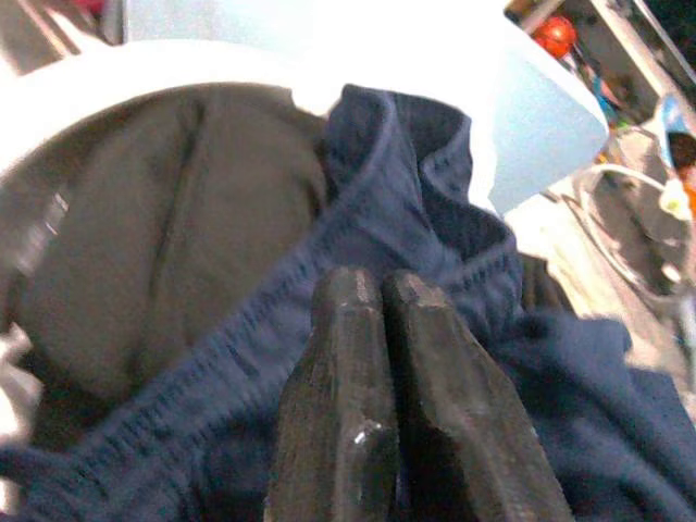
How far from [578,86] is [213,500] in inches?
13.07

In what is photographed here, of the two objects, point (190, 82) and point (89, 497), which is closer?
point (89, 497)

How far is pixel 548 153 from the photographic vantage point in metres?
0.337

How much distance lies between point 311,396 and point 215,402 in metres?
0.046

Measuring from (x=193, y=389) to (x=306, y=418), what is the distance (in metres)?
0.048

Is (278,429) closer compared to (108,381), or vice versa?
(278,429)

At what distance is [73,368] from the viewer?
0.328 ft

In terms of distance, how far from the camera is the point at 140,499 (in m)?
0.087

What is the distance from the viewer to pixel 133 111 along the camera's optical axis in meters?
0.167

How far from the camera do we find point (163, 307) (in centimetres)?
10.9

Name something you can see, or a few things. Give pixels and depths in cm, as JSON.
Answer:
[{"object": "navy waistband", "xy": [250, 338], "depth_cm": 10.2}]

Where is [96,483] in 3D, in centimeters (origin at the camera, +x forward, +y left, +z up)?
(8.5, 5.0, -4.3)

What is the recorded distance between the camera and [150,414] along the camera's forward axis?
0.089 m

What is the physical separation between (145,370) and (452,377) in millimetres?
76

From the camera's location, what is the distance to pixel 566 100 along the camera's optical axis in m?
0.300

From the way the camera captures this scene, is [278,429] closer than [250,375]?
Yes

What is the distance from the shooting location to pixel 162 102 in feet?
0.532

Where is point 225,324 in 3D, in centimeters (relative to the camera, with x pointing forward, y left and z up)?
(10.0, 2.9, -1.5)
